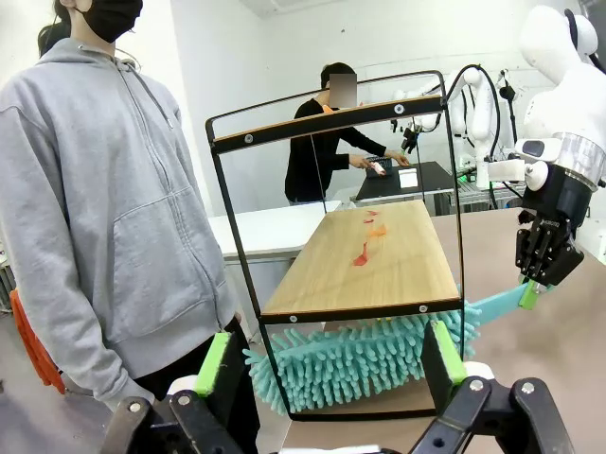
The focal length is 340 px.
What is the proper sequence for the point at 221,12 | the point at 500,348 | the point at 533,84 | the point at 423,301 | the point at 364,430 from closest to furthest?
the point at 423,301
the point at 364,430
the point at 500,348
the point at 221,12
the point at 533,84

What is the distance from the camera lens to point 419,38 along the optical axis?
2917mm

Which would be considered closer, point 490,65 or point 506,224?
point 506,224

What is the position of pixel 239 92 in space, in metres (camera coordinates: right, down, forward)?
(-0.506, -1.109, 2.540)

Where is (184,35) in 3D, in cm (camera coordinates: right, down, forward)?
(-72.7, -120.6, 178.0)

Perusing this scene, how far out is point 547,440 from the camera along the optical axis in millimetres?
62

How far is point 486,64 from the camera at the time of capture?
2.85m

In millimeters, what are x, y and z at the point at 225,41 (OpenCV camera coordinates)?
(-591, -1465, 2310)

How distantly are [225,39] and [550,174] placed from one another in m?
2.59

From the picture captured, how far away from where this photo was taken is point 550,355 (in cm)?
36.3

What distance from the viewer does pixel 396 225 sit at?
52.3cm

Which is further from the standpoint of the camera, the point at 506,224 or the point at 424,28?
the point at 424,28

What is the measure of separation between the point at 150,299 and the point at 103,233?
123 millimetres

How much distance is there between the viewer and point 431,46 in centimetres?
292.4

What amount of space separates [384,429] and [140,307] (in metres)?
0.37

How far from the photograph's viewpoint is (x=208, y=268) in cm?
59.9

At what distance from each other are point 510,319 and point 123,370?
59.0 cm

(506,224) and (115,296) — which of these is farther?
(506,224)

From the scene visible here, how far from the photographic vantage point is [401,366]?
355mm

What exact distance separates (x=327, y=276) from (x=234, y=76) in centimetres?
247.7

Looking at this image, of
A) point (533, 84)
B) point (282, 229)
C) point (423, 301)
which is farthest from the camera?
point (533, 84)

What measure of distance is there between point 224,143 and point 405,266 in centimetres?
23.9

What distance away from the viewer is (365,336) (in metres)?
0.37
